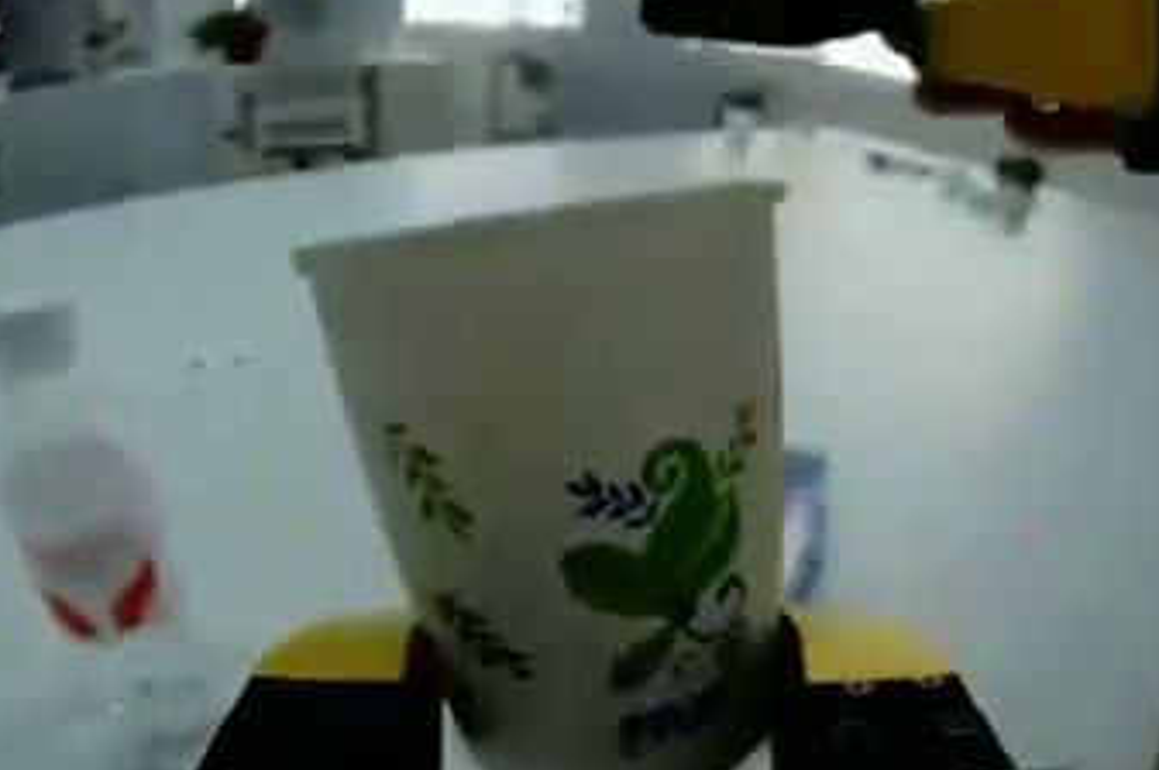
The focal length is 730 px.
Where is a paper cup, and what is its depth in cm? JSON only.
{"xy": [558, 379], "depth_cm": 6.9}
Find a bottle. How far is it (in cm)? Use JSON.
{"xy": [77, 500], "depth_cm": 17.8}
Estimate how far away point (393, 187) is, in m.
1.013
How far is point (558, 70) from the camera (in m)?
3.462
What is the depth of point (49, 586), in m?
0.178
